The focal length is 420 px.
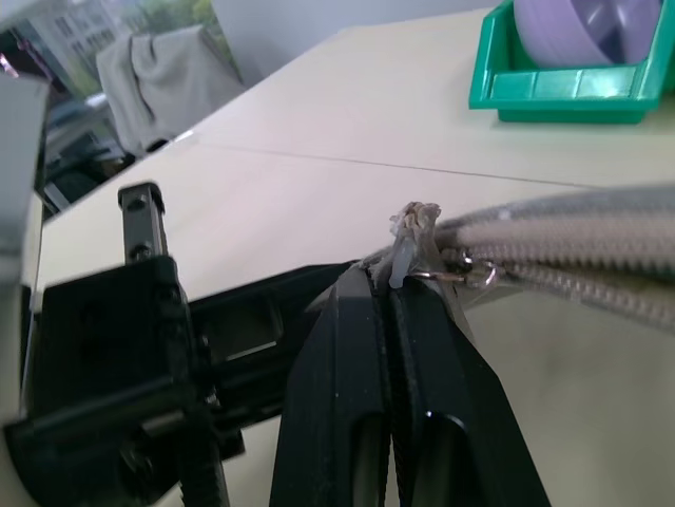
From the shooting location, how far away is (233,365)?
10.6 centimetres

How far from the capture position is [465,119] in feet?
1.19

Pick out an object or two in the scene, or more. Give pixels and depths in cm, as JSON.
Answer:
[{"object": "zipper", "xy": [570, 265], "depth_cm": 7.2}]

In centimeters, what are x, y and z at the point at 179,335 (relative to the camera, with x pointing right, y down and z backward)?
(-3.4, 1.8, -9.4)

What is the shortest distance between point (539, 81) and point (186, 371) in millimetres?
308

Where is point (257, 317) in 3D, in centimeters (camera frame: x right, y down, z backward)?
(-2.0, 1.8, -11.6)

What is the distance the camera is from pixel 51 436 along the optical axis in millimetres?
77

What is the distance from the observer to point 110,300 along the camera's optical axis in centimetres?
9.5

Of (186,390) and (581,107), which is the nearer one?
(186,390)

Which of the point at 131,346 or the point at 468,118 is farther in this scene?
the point at 468,118

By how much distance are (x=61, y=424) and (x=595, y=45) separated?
353 mm

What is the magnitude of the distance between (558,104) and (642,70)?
49 millimetres

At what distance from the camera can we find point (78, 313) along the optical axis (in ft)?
0.30

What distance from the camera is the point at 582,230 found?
0.225 feet

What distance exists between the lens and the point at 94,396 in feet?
0.27

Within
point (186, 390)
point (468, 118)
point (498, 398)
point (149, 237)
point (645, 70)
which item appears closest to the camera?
point (498, 398)

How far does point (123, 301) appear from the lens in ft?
0.31
